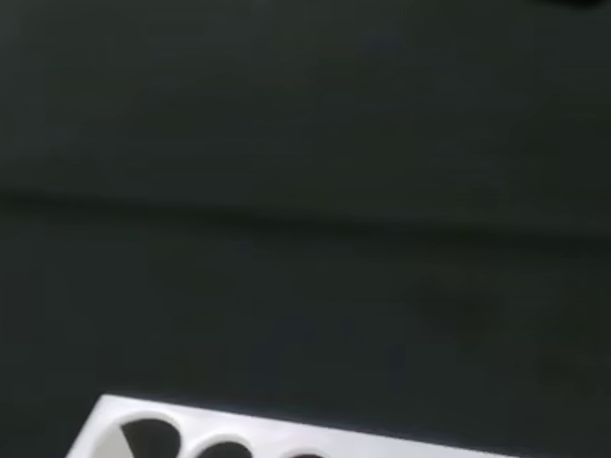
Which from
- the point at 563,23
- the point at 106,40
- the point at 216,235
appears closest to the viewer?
the point at 216,235

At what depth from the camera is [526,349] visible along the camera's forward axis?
0.453 meters

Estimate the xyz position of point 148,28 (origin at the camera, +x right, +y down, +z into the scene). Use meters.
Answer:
(-0.116, -0.149, 0.734)

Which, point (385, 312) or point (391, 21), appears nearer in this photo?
point (385, 312)

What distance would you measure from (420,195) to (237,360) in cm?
14.6

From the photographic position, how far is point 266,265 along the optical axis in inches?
20.54

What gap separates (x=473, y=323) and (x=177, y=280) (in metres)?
0.159

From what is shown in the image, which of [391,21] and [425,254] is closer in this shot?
[425,254]

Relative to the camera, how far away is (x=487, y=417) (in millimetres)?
428

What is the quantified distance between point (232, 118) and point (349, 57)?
96 millimetres

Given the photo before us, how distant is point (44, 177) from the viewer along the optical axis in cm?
61.2

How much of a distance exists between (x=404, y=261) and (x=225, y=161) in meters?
0.145

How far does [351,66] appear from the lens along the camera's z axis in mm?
657

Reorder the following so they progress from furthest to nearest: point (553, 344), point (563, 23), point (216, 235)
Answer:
1. point (563, 23)
2. point (216, 235)
3. point (553, 344)

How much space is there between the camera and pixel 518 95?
1.982 ft

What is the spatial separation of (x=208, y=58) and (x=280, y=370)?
0.297 m

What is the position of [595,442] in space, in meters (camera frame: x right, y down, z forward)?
(0.122, 0.090, 0.410)

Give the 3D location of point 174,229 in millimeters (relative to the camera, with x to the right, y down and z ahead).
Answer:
(-73, 0, 557)

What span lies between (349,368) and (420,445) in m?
0.143

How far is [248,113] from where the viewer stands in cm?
63.2

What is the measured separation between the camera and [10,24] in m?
0.768

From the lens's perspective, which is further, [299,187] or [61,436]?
[299,187]

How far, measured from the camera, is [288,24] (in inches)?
27.92
